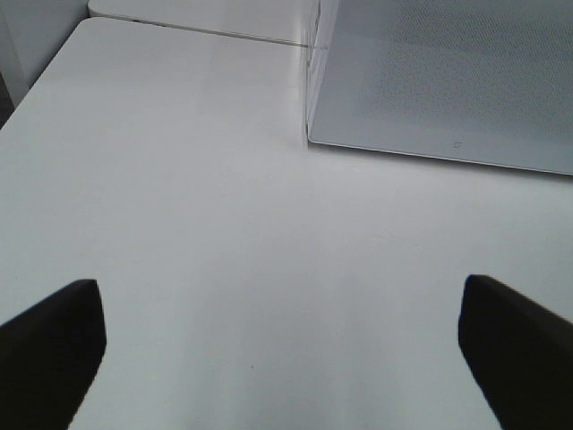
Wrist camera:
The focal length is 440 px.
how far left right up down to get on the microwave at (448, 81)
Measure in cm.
Right 16.2 cm, up 2.3 cm.
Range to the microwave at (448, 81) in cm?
42.9 cm.
